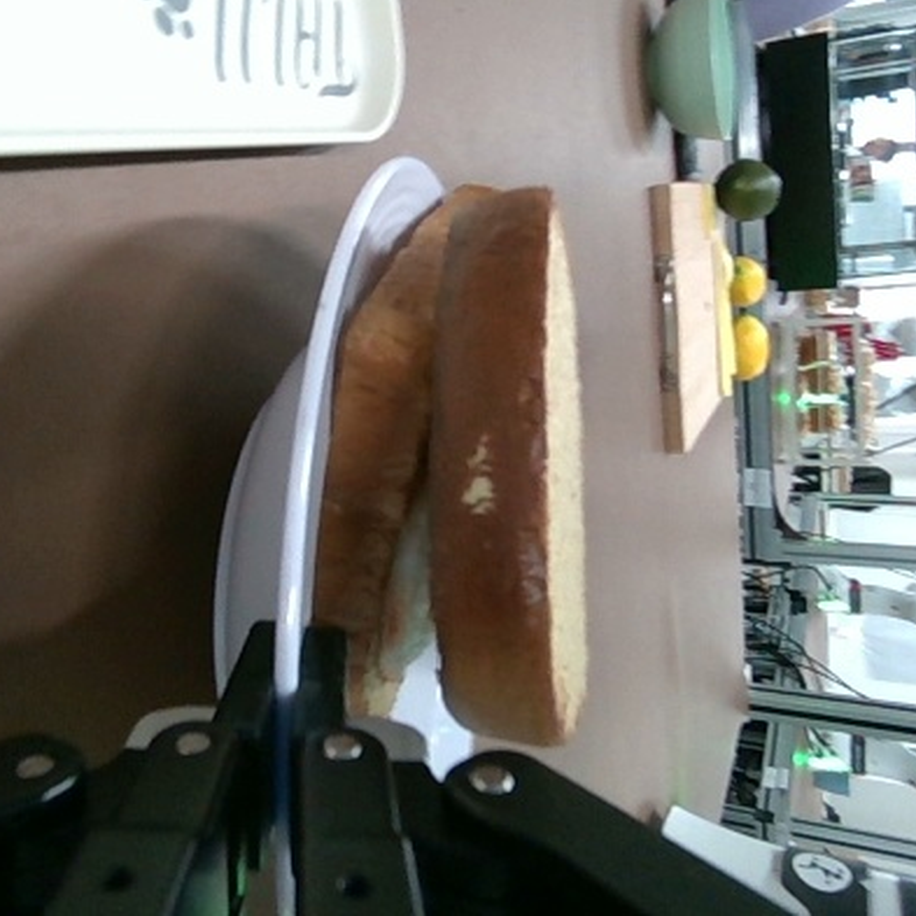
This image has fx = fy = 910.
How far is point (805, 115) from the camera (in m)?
1.615
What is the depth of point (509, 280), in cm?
14.9
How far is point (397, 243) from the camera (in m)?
0.197
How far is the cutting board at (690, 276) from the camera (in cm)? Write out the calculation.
Actual span ≈ 23.9 cm
Opposite edges: (685, 182), (701, 435)
Apparent span = √((701 - 685)² + (435 - 182)²) = 254 px
Distance from the camera = focal length × actual span / apparent span = 910 × 23.9 / 254 = 85.6 cm
